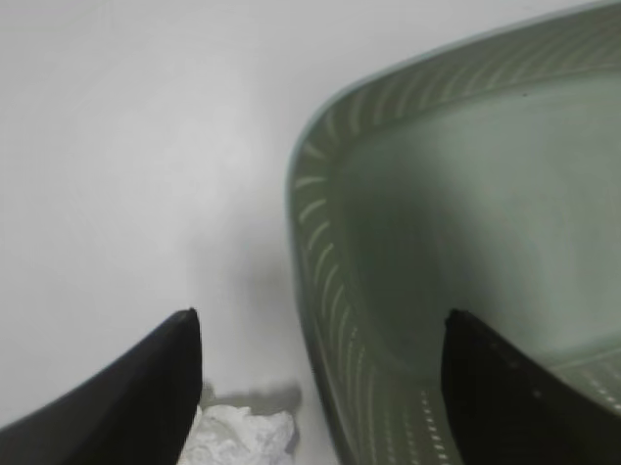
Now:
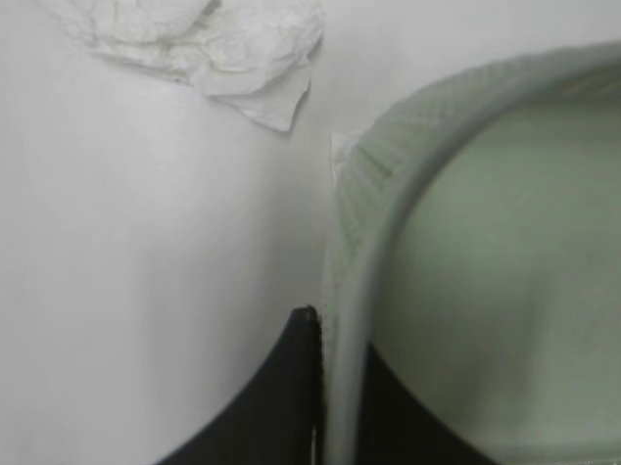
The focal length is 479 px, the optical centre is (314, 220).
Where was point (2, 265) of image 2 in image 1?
out of view
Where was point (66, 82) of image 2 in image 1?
out of view
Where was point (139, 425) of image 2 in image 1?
out of view
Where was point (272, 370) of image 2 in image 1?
on the gripper
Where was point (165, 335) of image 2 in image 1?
out of view
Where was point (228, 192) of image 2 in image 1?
out of view
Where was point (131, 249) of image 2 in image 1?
out of view
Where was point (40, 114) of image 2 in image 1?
out of view
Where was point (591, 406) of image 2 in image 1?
out of view
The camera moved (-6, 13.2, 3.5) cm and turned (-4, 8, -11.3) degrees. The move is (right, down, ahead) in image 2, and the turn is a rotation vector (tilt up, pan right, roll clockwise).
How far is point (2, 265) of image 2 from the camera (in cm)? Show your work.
In image 1: out of view, so can't triangulate
Depth by eye ≈ 18.5 cm
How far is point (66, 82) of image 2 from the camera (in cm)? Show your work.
In image 1: out of view, so can't triangulate
Depth by eye ≈ 17.2 cm
